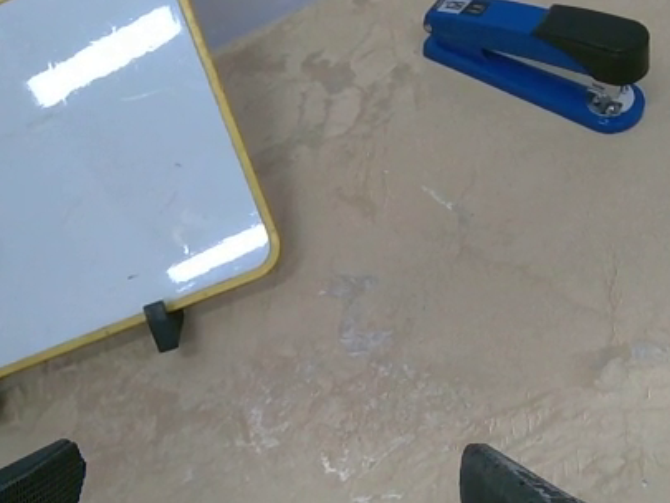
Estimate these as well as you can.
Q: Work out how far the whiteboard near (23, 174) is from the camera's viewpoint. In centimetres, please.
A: approximately 39.8 cm
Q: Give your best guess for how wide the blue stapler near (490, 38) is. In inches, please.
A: approximately 2.2 in
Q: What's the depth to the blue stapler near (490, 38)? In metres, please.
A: approximately 0.406 m
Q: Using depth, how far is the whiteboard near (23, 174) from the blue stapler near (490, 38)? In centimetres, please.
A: approximately 30.6 cm
